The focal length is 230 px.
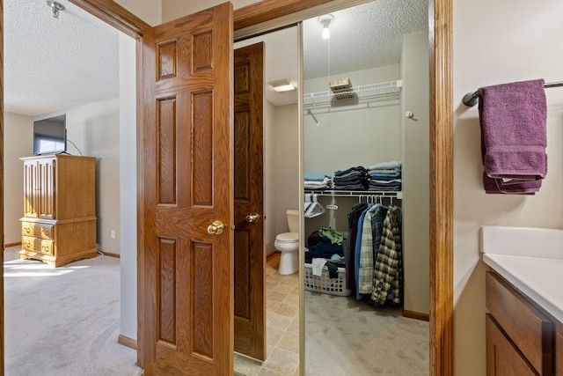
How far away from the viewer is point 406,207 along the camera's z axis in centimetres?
204

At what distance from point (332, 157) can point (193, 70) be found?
6.54 feet

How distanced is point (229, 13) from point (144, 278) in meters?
1.59

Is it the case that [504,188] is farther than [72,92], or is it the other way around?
[72,92]

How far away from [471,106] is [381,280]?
1649 millimetres

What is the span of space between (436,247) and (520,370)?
1.29 feet

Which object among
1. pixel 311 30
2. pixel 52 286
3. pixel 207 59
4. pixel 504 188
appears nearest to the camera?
pixel 504 188

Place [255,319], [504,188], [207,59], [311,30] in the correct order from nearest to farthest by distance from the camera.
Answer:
[504,188]
[207,59]
[255,319]
[311,30]

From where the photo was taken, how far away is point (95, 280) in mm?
2943

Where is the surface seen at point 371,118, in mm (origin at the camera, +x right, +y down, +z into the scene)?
(1058, -815, 2699)

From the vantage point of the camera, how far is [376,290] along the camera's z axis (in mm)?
2088

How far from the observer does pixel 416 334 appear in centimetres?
178

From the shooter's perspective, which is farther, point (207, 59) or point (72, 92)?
point (72, 92)

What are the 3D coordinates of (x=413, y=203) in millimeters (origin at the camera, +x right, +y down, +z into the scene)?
(1161, 139, 2018)

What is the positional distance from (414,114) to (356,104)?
859 millimetres

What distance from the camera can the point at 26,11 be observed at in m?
1.84

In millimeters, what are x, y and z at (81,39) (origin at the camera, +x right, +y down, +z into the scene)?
(-1933, -1436, 2223)

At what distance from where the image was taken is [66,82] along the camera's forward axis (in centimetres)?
319

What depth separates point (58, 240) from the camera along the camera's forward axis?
3.44m

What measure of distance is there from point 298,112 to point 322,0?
541mm

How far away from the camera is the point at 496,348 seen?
0.78 metres

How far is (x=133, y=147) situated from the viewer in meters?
1.57

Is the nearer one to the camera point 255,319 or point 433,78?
point 433,78
